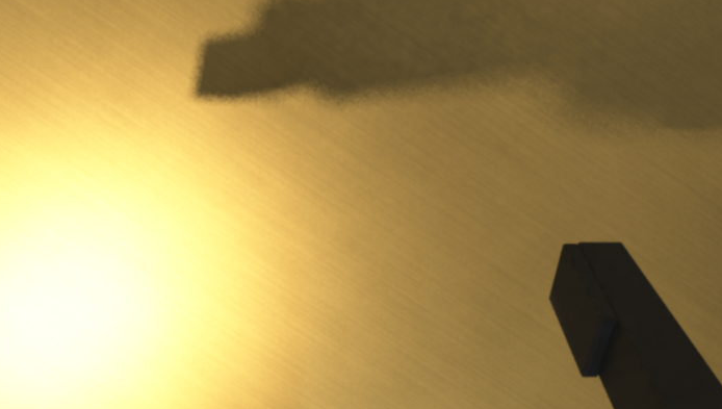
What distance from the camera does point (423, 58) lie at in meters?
0.141

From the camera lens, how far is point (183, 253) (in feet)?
0.503

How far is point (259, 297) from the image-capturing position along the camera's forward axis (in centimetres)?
15.5

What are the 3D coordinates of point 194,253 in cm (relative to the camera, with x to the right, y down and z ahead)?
(-3.9, 1.1, 15.3)

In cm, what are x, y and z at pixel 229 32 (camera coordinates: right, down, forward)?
(-2.8, -3.7, 14.2)

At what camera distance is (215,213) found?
0.151m

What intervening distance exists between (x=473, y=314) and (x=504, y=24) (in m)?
0.064

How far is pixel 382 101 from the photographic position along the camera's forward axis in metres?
0.144

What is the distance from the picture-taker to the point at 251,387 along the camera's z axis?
0.526ft

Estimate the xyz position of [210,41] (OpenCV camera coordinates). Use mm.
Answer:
(-32, -35, 142)

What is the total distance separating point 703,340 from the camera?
153 mm

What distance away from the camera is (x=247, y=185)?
0.149 meters

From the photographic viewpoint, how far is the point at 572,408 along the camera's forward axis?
158mm

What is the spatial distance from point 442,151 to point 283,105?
0.119ft
